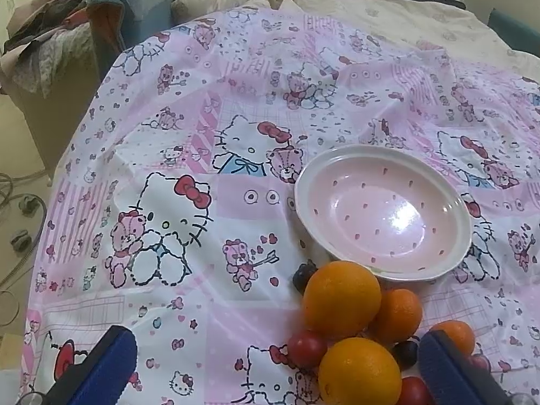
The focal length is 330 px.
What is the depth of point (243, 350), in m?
0.236
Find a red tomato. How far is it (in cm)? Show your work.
Pixel: (305, 345)
Opposite edges: (295, 365), (315, 332)
Apparent size = sqrt((315 - 295)^2 + (365 - 332)^2) = 39 px
Real size: about 2.8 cm
Depth = focal length * real size / apparent size = 330 * 2.8 / 39 = 23.7 cm
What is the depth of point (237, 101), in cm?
45.7
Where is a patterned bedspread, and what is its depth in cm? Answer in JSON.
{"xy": [173, 233], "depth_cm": 30.0}
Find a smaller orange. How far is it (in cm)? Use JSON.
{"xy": [398, 318], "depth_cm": 24.4}
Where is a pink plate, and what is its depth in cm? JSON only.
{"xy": [380, 209], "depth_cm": 36.9}
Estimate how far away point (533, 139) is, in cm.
50.5
